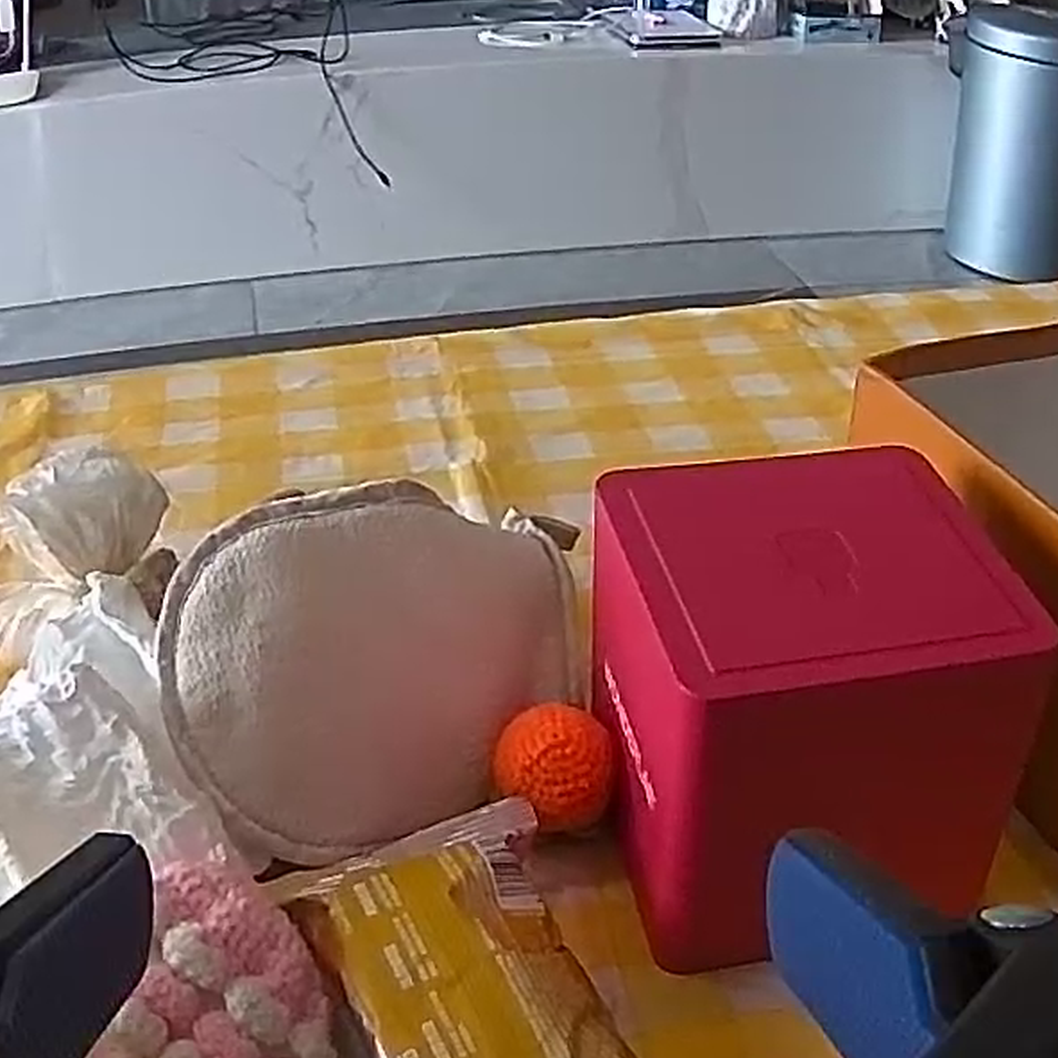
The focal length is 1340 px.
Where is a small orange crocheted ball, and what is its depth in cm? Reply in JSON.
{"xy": [555, 763], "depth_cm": 42.6}
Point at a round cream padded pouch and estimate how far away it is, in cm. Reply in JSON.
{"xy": [364, 670], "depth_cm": 43.6}
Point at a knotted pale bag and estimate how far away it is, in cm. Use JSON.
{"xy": [77, 509], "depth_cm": 47.1}
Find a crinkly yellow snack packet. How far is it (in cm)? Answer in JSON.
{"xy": [489, 1010], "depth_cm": 35.4}
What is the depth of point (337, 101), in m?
1.803
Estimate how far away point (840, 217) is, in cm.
201.5
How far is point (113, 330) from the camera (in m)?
1.822
